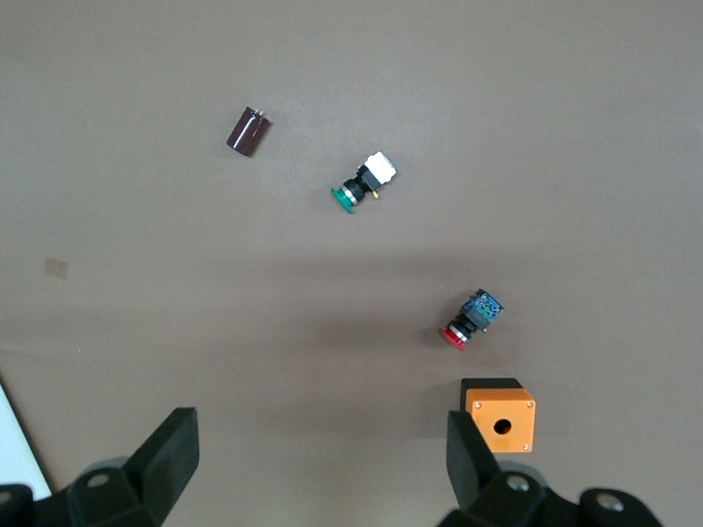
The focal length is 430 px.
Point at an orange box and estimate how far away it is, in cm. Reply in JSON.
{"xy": [501, 415], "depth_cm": 51.7}
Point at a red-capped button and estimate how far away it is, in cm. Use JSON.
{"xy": [470, 318], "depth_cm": 53.5}
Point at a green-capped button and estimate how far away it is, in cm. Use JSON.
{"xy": [363, 183], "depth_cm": 50.9}
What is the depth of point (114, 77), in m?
0.516
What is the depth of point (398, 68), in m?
0.507
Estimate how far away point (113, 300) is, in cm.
56.7
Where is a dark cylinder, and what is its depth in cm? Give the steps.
Position in the image: (247, 131)
Edges: (238, 151), (260, 112)
Apparent span = sqrt((260 - 238)^2 + (151 - 112)^2) = 45 px
Actual span: about 5.3 cm
Depth = focal length * actual span / apparent span = 430 * 5.3 / 45 = 50.6 cm
